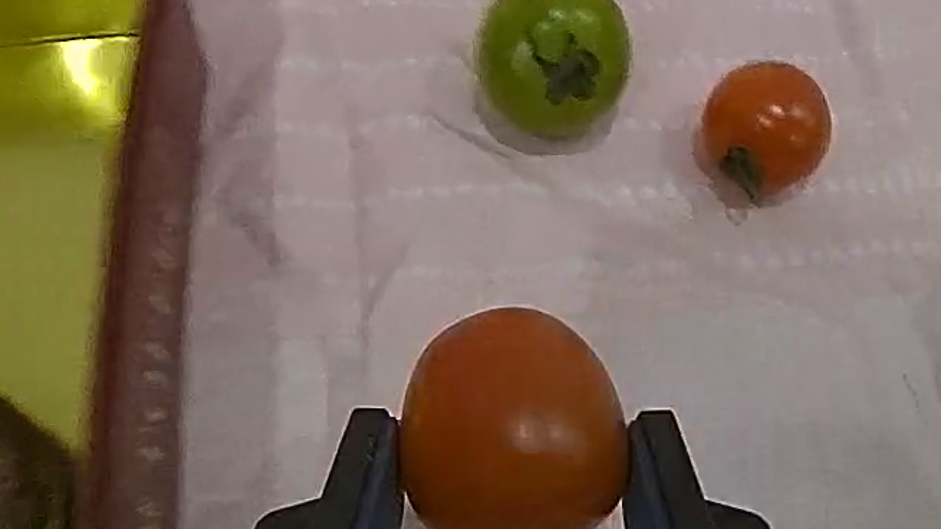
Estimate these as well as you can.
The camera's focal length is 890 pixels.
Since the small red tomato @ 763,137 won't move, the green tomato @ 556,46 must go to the right in the image to meet it.
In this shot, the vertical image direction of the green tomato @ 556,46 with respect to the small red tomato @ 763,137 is up.
